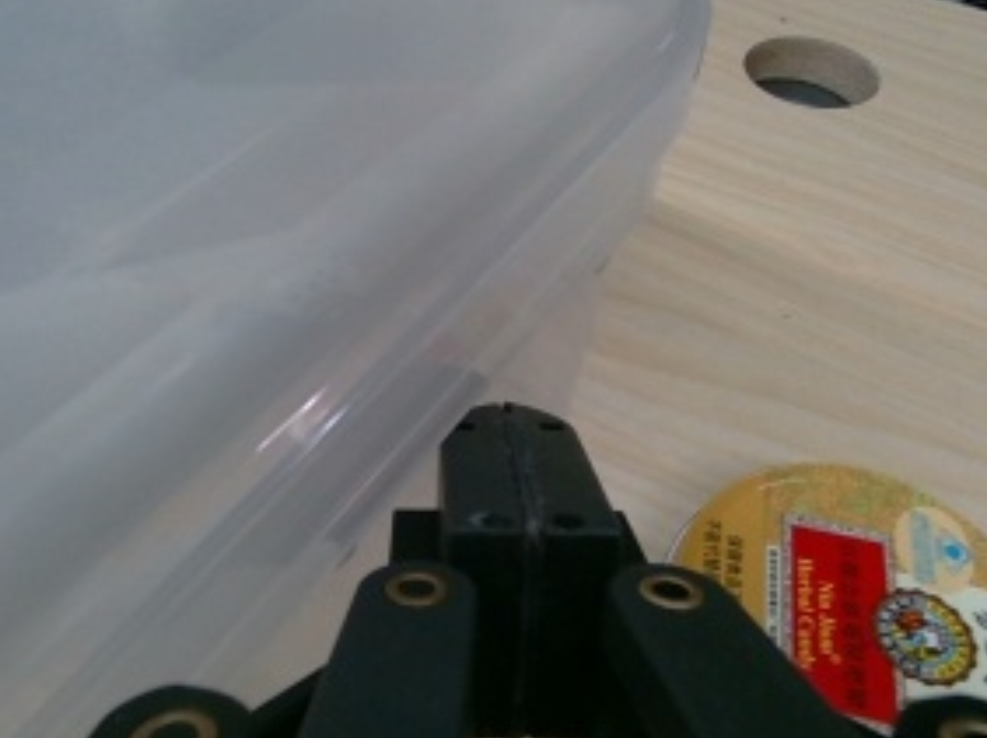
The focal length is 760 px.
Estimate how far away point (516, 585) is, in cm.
7.8
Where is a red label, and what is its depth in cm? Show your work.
Location: (838, 561)
Endpoints: (789, 624), (873, 624)
Size in pixels = 873 - 789 = 84 px
Physical size: about 1.6 cm
Depth = focal length * physical size / size in pixels = 760 * 1.6 / 84 = 14.5 cm
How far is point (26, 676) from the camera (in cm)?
16.5
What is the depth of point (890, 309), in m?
0.219
